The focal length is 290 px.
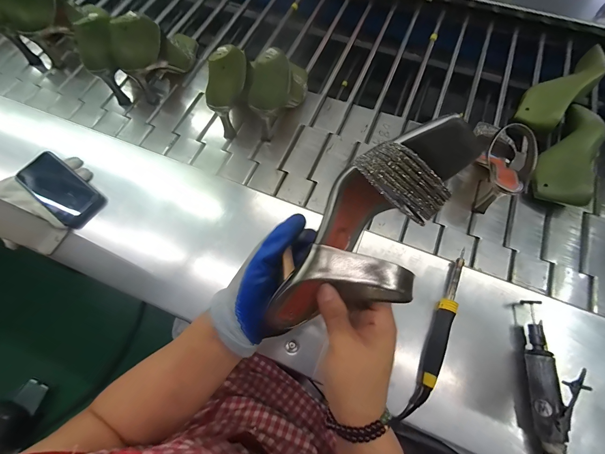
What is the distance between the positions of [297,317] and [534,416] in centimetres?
36.0

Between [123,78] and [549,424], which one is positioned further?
[123,78]

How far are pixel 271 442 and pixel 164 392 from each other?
0.226 metres

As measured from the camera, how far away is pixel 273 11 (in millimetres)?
806

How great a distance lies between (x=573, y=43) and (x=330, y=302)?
992 mm

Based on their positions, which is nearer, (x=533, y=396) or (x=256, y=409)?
(x=533, y=396)

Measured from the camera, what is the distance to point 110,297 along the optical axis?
4.694 feet

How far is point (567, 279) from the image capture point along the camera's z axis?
494mm

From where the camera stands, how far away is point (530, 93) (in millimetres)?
631

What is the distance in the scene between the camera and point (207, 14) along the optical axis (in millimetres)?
800

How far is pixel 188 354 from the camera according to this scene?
0.959ft

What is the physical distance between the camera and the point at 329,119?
644 mm

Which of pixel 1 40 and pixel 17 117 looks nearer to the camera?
pixel 17 117

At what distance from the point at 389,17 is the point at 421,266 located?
709 millimetres

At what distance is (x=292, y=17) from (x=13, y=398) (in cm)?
163.0

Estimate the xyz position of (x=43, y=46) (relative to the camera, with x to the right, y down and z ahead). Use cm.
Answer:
(-61.9, -43.1, 68.2)

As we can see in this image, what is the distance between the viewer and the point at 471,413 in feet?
1.274

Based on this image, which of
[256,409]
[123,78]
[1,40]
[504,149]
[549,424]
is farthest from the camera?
[1,40]

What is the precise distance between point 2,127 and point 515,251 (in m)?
1.089

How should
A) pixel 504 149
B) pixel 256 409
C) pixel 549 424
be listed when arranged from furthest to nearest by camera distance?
pixel 504 149 > pixel 256 409 > pixel 549 424

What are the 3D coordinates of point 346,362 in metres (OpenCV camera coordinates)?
(0.035, 0.109, 0.231)

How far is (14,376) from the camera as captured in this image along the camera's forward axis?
49.02 inches

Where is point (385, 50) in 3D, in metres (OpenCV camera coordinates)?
(0.272, -0.580, 0.940)
